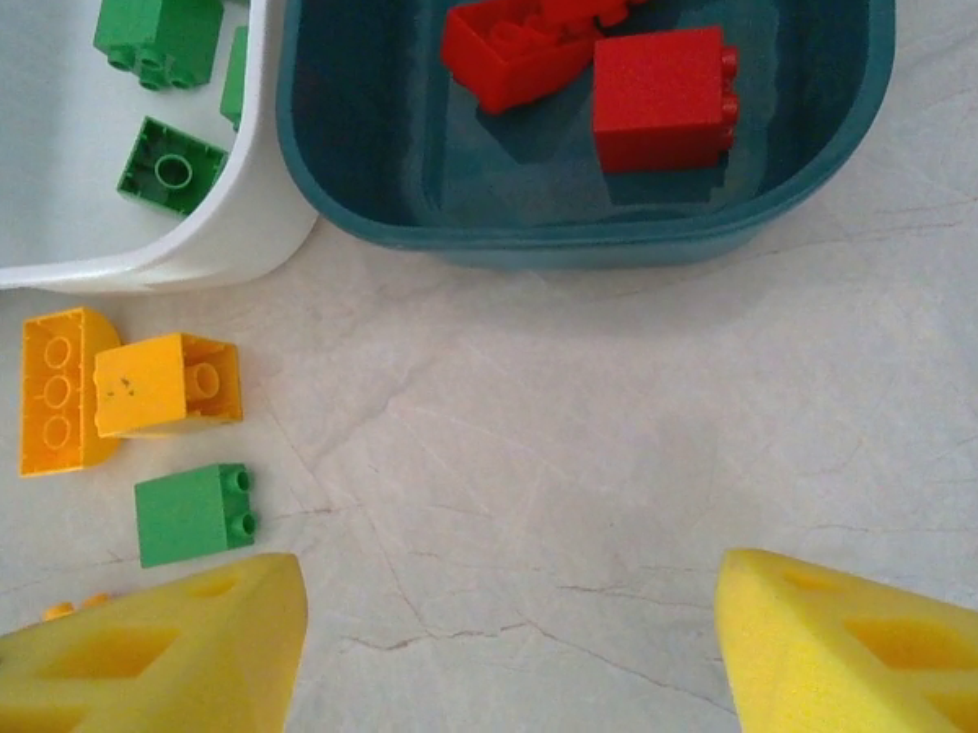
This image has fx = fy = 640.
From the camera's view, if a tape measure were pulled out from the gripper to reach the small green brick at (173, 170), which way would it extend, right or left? Left
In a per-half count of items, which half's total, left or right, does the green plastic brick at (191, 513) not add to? Right
